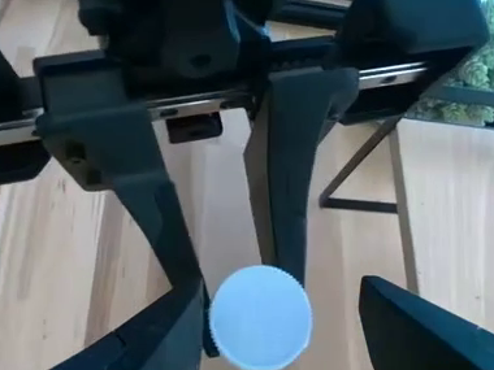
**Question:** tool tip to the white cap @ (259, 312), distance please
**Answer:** Around 0.4 in.

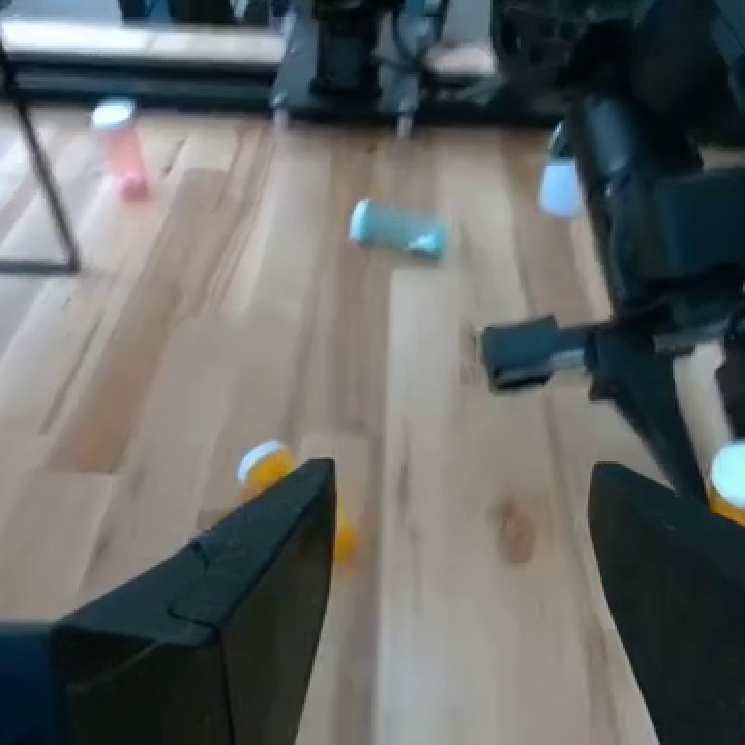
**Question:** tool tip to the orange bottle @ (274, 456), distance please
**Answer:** Around 8.6 in.

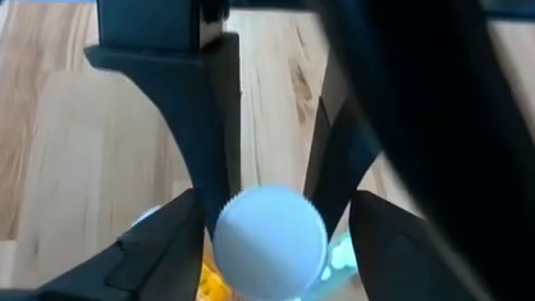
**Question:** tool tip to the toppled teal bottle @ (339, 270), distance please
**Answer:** Around 5.8 in.

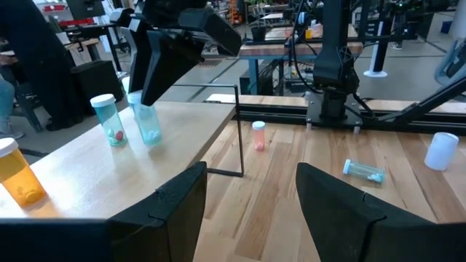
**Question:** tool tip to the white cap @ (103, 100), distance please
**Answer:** Around 9.5 in.

